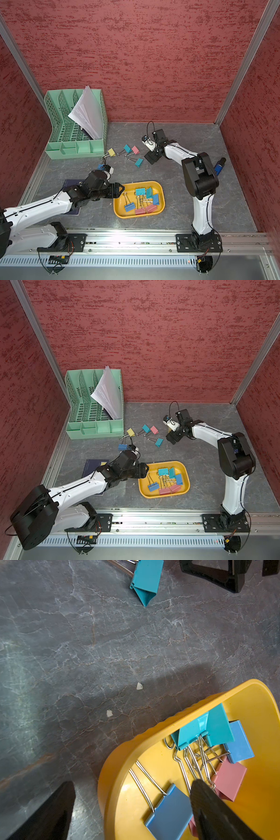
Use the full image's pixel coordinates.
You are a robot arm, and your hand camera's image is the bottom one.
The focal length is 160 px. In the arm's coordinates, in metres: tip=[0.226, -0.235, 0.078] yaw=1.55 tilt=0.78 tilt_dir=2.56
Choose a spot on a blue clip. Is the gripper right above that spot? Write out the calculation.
Blue clip: at (171, 812)
Where the gripper would land: (100, 764)
Offset right in the image ≈ 0.073 m
Offset up in the image ≈ -0.049 m
Image right, in the arm's axes = (cos(yaw), sin(yaw)) = (cos(1.55), sin(1.55)) = (0.021, 1.000)
Image up, in the arm's axes = (-sin(yaw), cos(yaw)) = (-1.000, 0.021)
Move = offset right × image right + offset up × image up = 0.073 × (0.021, 1.000) + (-0.049) × (-1.000, 0.021) = (0.051, 0.072) m
Goal = tip + move = (0.226, -0.235) + (0.051, 0.072) = (0.277, -0.163) m
Distance to move = √(0.051² + 0.072²) = 0.088 m
Lined up (within 0.02 m)? 0.088 ≥ 0.02, so no
